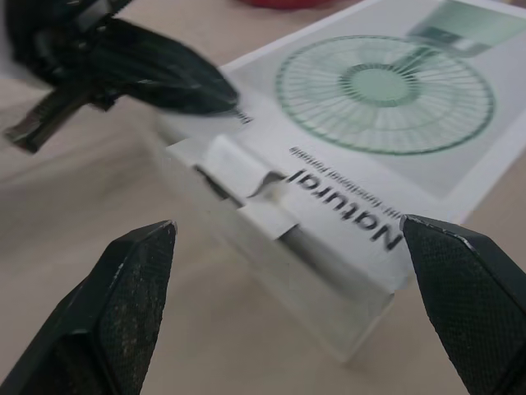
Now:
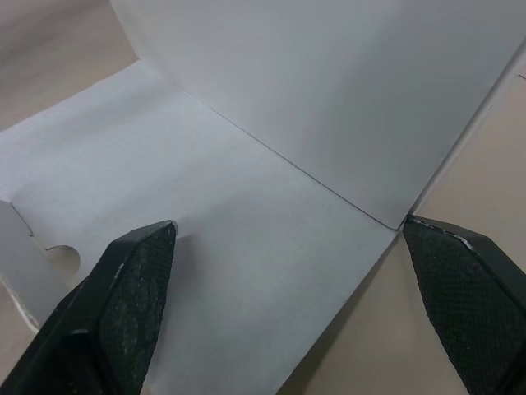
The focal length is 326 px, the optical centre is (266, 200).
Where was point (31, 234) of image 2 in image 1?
hidden
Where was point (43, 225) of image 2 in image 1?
hidden
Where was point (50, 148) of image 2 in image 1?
hidden
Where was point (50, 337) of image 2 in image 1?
on the gripper
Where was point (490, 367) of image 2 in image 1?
on the gripper
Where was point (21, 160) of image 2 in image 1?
hidden
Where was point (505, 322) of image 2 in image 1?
on the gripper
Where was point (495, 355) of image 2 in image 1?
on the gripper
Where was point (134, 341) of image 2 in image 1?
on the gripper
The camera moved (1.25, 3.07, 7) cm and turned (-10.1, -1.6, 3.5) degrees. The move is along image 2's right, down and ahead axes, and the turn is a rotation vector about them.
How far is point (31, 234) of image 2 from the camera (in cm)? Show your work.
In image 1: hidden, so can't triangulate
Depth by eye ≈ 11.2 cm
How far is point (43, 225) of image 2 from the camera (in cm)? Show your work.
In image 1: hidden, so can't triangulate
Depth by eye ≈ 11.5 cm
